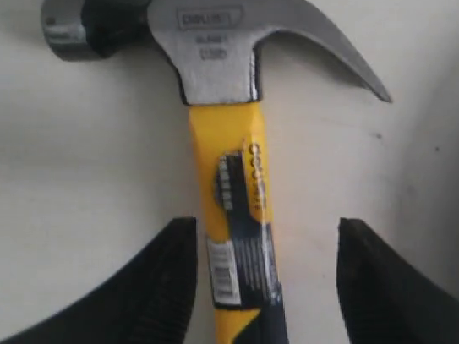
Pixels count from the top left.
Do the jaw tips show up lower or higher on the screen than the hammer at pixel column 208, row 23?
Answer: Lower.
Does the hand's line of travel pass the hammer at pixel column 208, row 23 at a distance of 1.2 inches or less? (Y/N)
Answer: N.
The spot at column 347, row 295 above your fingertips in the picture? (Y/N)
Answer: N.
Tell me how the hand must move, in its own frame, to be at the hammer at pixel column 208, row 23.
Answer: Left: 0.8 inches / up: 2.4 inches / forward: 1.2 inches.
